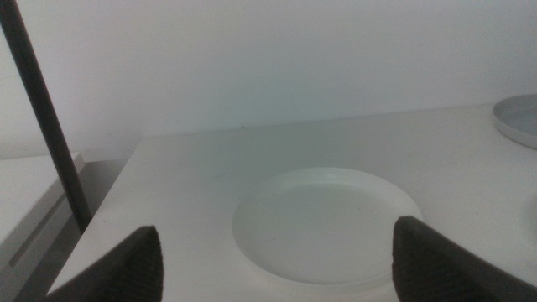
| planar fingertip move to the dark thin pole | Left: 241 mm, up: 46 mm. |
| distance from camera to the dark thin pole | 354 mm. |
